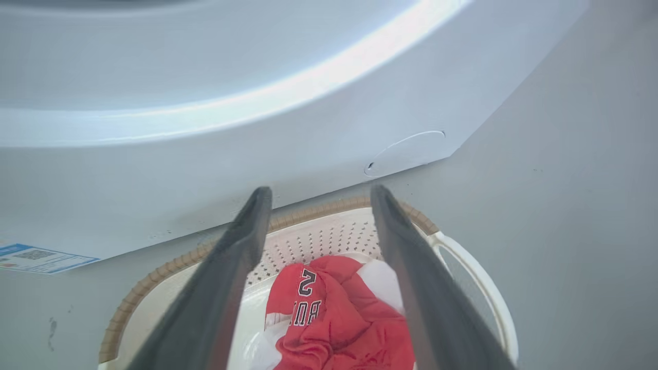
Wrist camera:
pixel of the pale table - Not in view.
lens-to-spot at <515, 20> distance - 17.7 centimeters.
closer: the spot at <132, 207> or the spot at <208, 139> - The spot at <208, 139>.
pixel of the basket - <308, 210>
